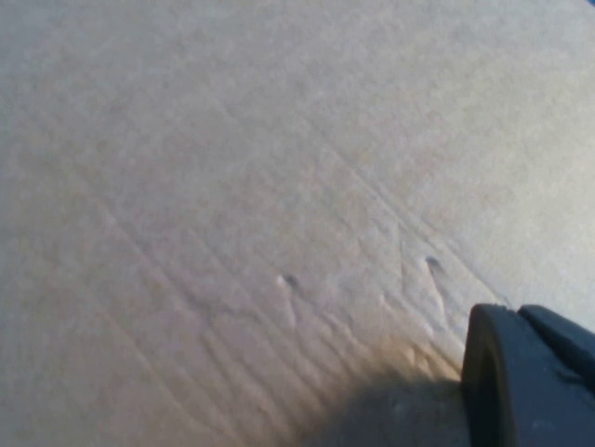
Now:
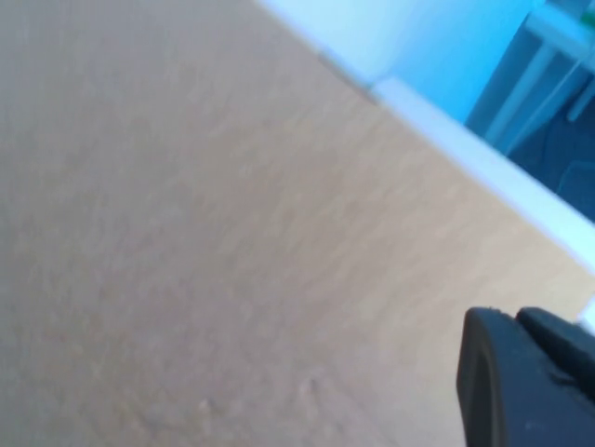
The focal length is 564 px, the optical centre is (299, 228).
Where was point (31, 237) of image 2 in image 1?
[37, 54]
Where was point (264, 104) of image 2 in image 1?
out of view
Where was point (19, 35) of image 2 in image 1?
out of view
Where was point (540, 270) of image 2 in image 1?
out of view
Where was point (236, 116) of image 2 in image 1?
out of view
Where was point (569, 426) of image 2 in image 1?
on the gripper
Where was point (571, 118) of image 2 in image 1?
out of view
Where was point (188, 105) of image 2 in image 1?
out of view
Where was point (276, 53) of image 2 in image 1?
out of view
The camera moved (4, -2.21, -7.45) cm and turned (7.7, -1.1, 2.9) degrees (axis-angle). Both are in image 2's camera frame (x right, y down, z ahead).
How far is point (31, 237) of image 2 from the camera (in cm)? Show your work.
In image 1: (37, 54)
Lens distortion: small
Without the rotation = (37, 54) rotated by (-7.7, 1.1, -2.9) degrees = (51, 148)
Shift in y = 148 - 237 = -89 px
Pixels from centre = 148 - 228 = -80 px
Depth = (focal length * move down - pixels from centre * move ahead) / shift = (564 * (-2.21) - (-80) * (-7.45)) / (-89) = (-1246.44 - 596) / (-89) = -1842.44 / (-89) = 20.7 cm
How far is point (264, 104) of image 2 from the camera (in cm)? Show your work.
In image 1: out of view, so can't triangulate
Estimated depth: about 29.0 cm
